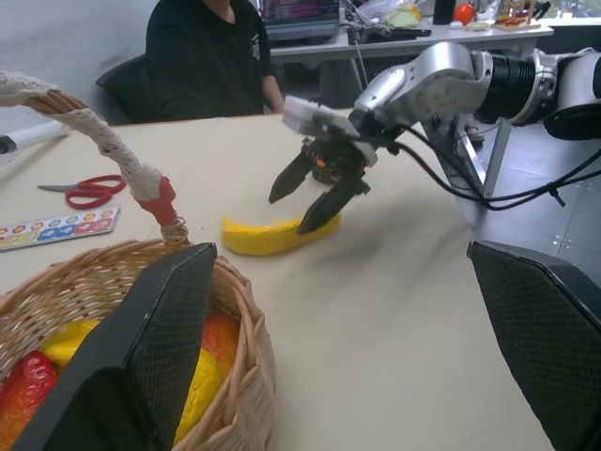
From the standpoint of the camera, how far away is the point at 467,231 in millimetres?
426

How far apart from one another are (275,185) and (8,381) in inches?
11.71

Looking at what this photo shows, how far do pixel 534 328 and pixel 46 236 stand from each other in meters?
0.57

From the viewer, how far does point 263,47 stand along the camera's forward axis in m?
1.10

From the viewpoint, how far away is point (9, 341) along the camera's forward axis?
24.6 centimetres

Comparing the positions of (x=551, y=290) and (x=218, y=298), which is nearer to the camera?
(x=551, y=290)

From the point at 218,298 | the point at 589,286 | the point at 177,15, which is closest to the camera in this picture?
the point at 589,286

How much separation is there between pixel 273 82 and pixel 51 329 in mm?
1039

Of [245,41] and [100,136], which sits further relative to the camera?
[245,41]

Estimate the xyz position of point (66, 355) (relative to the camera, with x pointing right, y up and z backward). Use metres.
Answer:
(-0.163, -0.090, -0.254)

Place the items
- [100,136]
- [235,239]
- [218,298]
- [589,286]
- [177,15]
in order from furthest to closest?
[177,15] → [235,239] → [218,298] → [100,136] → [589,286]

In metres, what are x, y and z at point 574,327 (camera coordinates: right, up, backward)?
(0.048, -0.018, -0.064)

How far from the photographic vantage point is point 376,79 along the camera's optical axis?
1.252ft

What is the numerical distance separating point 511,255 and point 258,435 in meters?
0.18

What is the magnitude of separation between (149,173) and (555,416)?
220 millimetres

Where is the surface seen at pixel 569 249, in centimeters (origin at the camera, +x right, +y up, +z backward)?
(99.6, -8.5, -134.7)

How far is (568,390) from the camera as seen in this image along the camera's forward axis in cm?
6.5

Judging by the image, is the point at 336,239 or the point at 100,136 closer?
the point at 100,136

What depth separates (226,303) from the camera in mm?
275

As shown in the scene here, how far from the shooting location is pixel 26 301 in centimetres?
25.6

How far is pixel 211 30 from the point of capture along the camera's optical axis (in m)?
0.97

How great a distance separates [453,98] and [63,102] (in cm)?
32.0

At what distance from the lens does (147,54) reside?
956 mm
